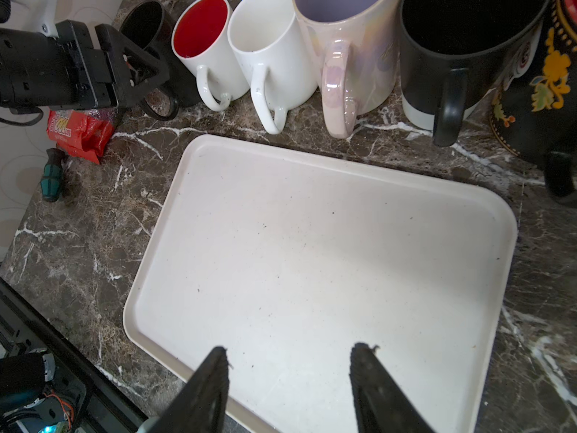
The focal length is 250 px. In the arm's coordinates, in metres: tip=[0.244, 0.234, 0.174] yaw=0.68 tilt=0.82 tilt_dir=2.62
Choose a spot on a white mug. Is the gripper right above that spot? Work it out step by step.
White mug: at (223, 84)
Where the gripper would land: (346, 317)
Error right in the picture: about -0.134 m
Error up in the picture: about 0.264 m
Picture right, in the arm's axes = (cos(yaw), sin(yaw)) = (cos(0.68), sin(0.68)) = (0.778, 0.629)
Picture up, in the arm's axes = (-sin(yaw), cos(yaw)) = (-0.629, 0.778)
Move = error right * picture right + error up * picture up = -0.134 * (0.778, 0.629) + 0.264 * (-0.629, 0.778) = (-0.270, 0.121) m
Target = tip + move = (0.244, 0.234) + (-0.270, 0.121) = (-0.026, 0.355) m
Distance to move = sqrt((-0.270)^2 + 0.121^2) = 0.296 m
Lined up (within 0.02 m)? 0.296 >= 0.02, so no
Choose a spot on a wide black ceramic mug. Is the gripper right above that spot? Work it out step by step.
Wide black ceramic mug: at (566, 103)
Where the gripper would land: (346, 317)
Error right in the picture: about 0.158 m
Error up in the picture: about 0.131 m
Picture right, in the arm's axes = (cos(yaw), sin(yaw)) = (cos(0.68), sin(0.68)) = (0.778, 0.629)
Picture up, in the arm's axes = (-sin(yaw), cos(yaw)) = (-0.629, 0.778)
Move = error right * picture right + error up * picture up = 0.158 * (0.778, 0.629) + 0.131 * (-0.629, 0.778) = (0.041, 0.201) m
Target = tip + move = (0.244, 0.234) + (0.041, 0.201) = (0.285, 0.435) m
Distance to move = sqrt(0.041^2 + 0.201^2) = 0.205 m
Lined up (within 0.02 m)? 0.205 >= 0.02, so no
